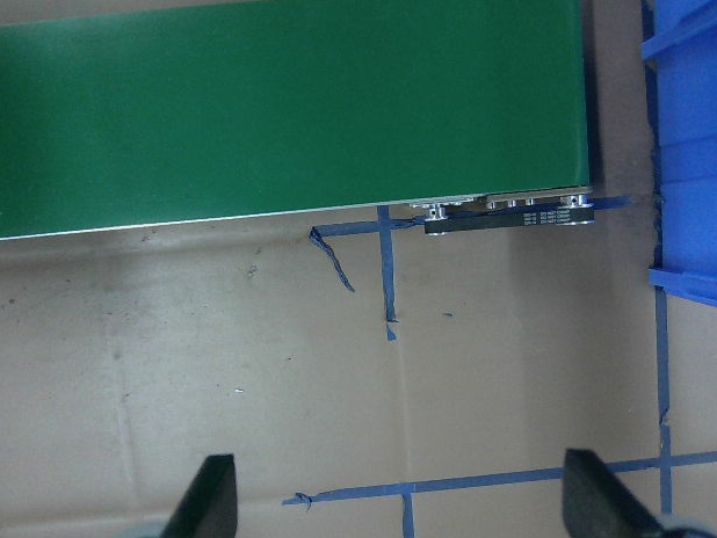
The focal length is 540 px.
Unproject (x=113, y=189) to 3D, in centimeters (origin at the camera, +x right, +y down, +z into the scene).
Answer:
(-17.8, -5.8, 39.2)

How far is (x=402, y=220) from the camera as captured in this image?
0.47 meters

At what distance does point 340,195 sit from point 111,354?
25.4cm

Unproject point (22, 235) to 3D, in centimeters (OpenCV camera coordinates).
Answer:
(-24.6, -2.4, 39.3)

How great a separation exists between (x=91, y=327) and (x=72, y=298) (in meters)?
0.03

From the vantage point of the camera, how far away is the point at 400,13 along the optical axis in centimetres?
38.3

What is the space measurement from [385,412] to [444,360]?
71 mm

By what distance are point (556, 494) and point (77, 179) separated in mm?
481

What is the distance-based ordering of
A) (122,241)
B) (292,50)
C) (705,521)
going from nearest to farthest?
1. (292,50)
2. (122,241)
3. (705,521)

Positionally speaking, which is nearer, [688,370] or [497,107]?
[497,107]

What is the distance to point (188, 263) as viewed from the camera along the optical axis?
1.534 ft

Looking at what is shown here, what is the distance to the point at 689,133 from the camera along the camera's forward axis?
1.358 ft

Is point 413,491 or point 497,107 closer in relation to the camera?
point 497,107

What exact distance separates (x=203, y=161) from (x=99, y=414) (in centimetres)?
25.5

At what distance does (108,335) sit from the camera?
0.47 m

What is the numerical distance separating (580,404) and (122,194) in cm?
42.0

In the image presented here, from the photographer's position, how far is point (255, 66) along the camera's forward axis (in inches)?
15.22

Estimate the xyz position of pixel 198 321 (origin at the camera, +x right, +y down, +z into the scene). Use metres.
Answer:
(-0.140, 0.046, 0.472)

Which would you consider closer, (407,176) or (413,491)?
(407,176)

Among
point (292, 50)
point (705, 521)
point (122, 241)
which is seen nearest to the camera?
point (292, 50)

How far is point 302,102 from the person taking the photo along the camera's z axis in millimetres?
389

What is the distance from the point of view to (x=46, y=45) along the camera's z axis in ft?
1.26

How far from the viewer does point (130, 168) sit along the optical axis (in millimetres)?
391
